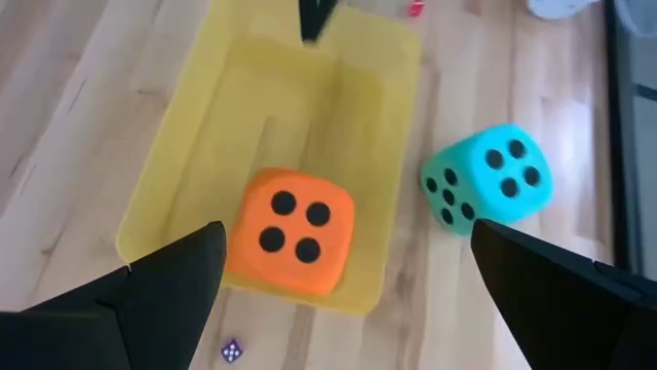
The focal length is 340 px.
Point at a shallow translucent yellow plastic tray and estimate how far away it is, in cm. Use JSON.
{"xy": [285, 104], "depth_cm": 33.8}
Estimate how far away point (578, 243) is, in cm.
36.6
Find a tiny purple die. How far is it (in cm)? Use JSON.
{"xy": [231, 349], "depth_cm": 27.1}
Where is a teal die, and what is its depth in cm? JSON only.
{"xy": [487, 178], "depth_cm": 27.0}
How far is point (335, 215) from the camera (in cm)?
23.6
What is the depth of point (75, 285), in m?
0.265
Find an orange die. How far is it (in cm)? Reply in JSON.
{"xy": [291, 237], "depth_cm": 22.6}
